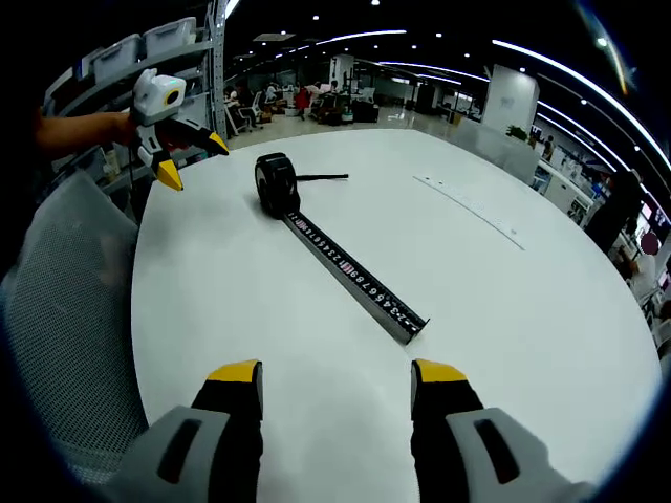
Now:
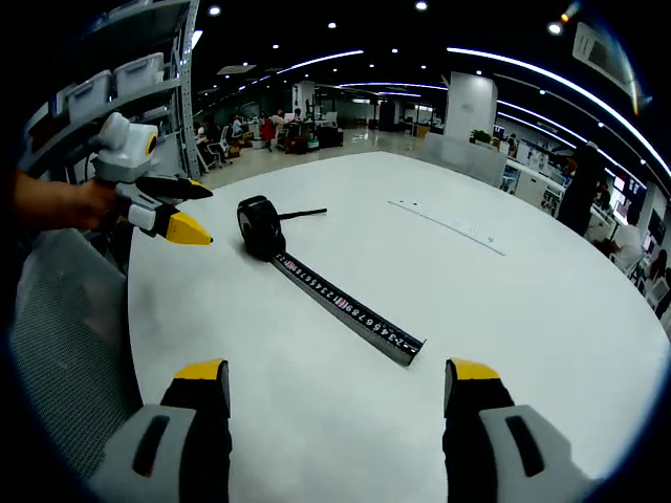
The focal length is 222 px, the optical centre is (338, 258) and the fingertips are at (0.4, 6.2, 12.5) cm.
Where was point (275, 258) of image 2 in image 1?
[287, 216]
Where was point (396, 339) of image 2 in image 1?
[398, 313]
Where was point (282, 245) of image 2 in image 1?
[296, 204]
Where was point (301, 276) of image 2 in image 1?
[310, 236]
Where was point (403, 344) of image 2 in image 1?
[405, 320]
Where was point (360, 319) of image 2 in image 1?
[363, 286]
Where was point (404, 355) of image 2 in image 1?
[403, 333]
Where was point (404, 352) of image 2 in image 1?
[404, 329]
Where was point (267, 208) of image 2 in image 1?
[285, 164]
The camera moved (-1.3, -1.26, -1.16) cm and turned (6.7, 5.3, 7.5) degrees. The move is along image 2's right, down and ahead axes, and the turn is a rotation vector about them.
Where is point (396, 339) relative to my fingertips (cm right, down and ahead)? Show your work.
Same point in image 1: (398, 313)
Lens distortion: small
Without the rotation = (398, 313) rotated by (-6.7, -5.3, -7.5) degrees = (387, 333)
Shift in x = 387 - 396 = -9 px, too small to triangulate
Estimated depth ≈ 20.8 cm
Right of the camera ≈ 5.8 cm
Down from the camera ≈ 8.1 cm
From the fingertips = (right, down, depth) - fingertips = (5.8, 8.1, 20.8) - (0.4, 6.2, 12.5) = (5.4, 1.9, 8.3) cm
Between the fingers? no
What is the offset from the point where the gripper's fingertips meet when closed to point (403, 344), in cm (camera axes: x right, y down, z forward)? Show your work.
Same point in image 1: (405, 320)
Lens distortion: small
Without the rotation = (405, 320) rotated by (-6.7, -5.3, -7.5) degrees = (394, 339)
Shift in x = 394 - 403 = -9 px, too small to triangulate
Estimated depth ≈ 20.3 cm
Right of the camera ≈ 6.5 cm
Down from the camera ≈ 8.5 cm
From the fingertips = (right, down, depth) - fingertips = (6.5, 8.5, 20.3) - (0.4, 6.2, 12.5) = (6.1, 2.3, 7.8) cm
Between the fingers? no
